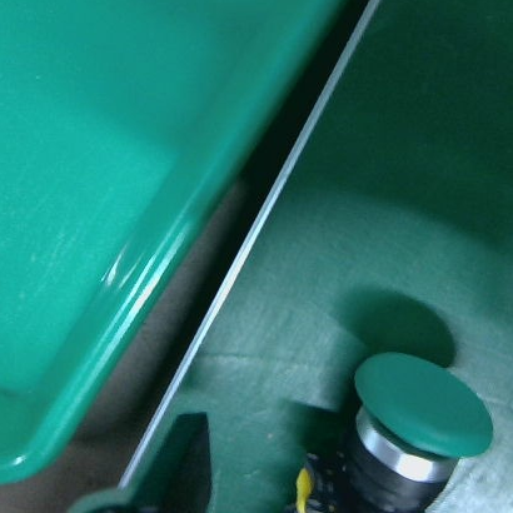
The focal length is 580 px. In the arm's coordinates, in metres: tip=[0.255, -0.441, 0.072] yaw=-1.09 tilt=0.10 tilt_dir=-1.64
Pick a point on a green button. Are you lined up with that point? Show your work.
Green button: pixel (418, 401)
Spot straight below the gripper: (381, 422)
Gap right in the picture ≈ 0.009 m
Gap up in the picture ≈ 0.008 m
Picture right, in the arm's axes = (cos(yaw), sin(yaw)) = (cos(-1.09), sin(-1.09)) = (0.462, -0.887)
Picture up, in the arm's axes = (-sin(yaw), cos(yaw)) = (0.887, 0.462)
Move = gap right × picture right + gap up × picture up = 0.009 × (0.462, -0.887) + 0.008 × (0.887, 0.462) = (0.011, -0.004) m
Target = tip + move = (0.255, -0.441) + (0.011, -0.004) = (0.266, -0.445) m
Distance to move = √(0.011² + (-0.004)²) = 0.012 m
Lined up (within 0.02 m)? 0.012 < 0.02, so yes
